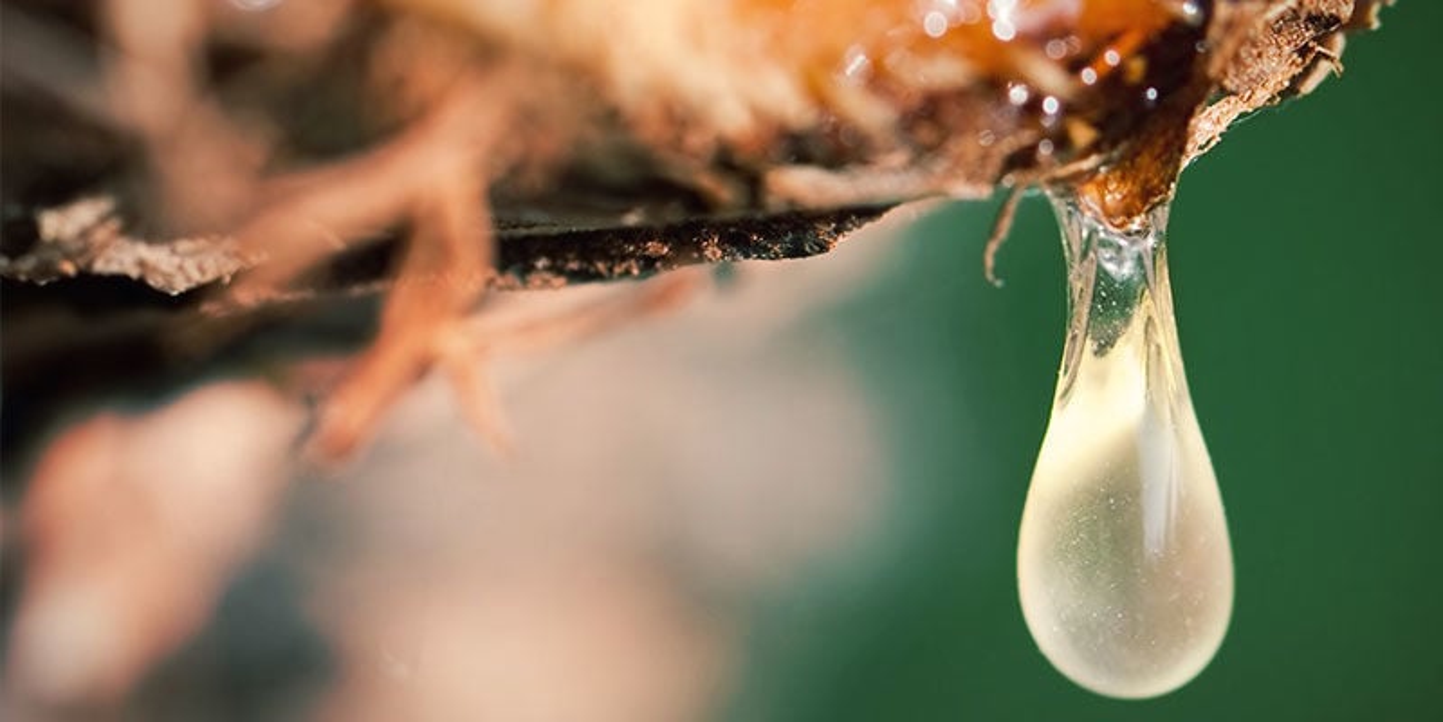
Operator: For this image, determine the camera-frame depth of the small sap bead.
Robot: 5.3 cm
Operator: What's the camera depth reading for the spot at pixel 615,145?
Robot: 3.6 cm
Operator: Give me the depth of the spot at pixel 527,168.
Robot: 3.7 cm
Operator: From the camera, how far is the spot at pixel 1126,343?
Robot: 5.4 cm
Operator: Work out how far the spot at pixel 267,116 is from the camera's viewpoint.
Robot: 3.5 cm
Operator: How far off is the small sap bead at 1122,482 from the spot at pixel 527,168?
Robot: 2.5 cm
